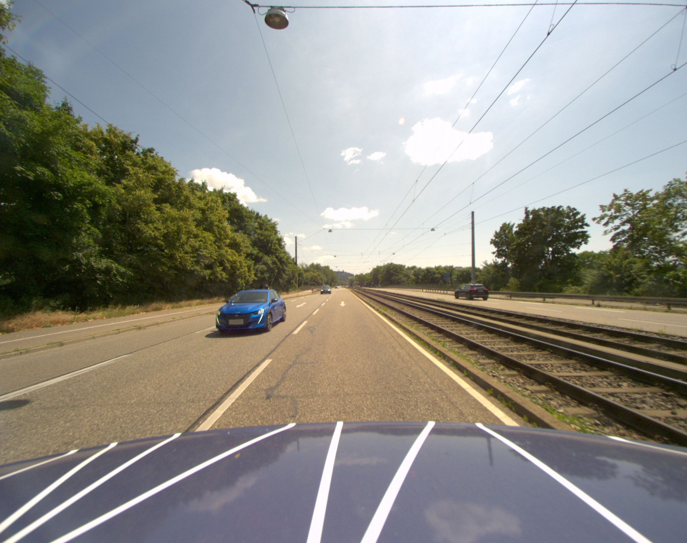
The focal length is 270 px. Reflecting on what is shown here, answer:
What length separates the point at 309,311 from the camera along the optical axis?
680 inches

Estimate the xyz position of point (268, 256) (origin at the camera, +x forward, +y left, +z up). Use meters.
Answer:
(37.61, 10.44, 2.02)

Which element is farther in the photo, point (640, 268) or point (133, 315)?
point (640, 268)

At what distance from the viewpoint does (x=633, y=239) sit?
25.0 m

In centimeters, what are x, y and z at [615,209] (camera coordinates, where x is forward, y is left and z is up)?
(2713, -2645, 594)

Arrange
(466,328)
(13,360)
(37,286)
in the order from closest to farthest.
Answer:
(13,360) < (466,328) < (37,286)

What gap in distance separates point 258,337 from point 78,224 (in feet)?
29.6

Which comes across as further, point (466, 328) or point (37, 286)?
point (37, 286)

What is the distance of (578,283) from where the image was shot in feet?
90.9

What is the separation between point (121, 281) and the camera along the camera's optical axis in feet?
48.7

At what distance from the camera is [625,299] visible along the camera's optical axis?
17.5 meters

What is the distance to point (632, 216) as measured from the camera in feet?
86.5

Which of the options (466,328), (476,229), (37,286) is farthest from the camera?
(476,229)

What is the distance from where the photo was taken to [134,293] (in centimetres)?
1635

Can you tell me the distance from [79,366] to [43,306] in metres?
8.43

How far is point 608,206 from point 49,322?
1640 inches

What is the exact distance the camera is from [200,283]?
22.7 metres

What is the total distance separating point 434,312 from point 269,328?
9.46 m

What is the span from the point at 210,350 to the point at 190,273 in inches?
586

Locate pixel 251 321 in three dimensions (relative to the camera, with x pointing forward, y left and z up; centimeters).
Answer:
(849, 295, -161)

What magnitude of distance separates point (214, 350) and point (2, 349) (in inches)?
240

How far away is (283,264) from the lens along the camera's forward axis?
133 feet

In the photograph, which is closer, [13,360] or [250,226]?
[13,360]
